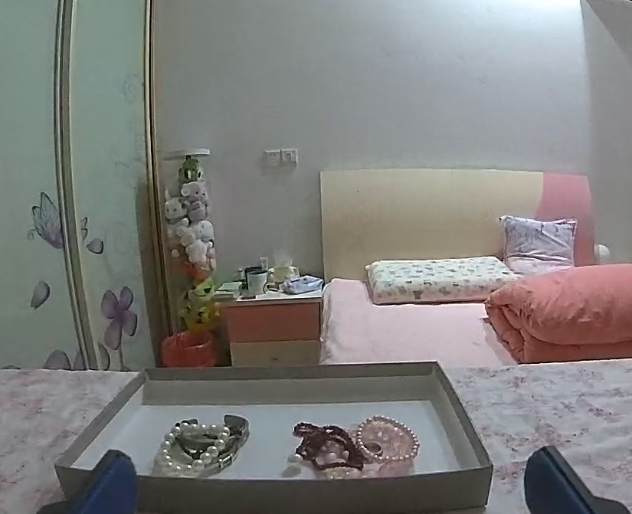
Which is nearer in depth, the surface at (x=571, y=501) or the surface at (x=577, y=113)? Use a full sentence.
In this photo, of the surface at (x=571, y=501) and the surface at (x=577, y=113), the one closer to the camera is the surface at (x=571, y=501).
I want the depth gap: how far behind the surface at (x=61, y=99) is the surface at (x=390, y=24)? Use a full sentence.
The difference in camera distance, the surface at (x=390, y=24) minus the surface at (x=61, y=99), is 78cm.
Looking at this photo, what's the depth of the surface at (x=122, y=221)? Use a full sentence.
Looking through the camera, the surface at (x=122, y=221) is about 208cm away.
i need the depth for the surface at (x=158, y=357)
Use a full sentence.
The z-distance from the camera to the surface at (x=158, y=357) is 237cm.
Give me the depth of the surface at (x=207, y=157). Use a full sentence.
The distance from the camera to the surface at (x=207, y=157) comes out to 243cm.
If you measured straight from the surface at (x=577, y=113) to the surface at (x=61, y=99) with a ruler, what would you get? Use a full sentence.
The surface at (x=577, y=113) and the surface at (x=61, y=99) sit about 255cm from each other.
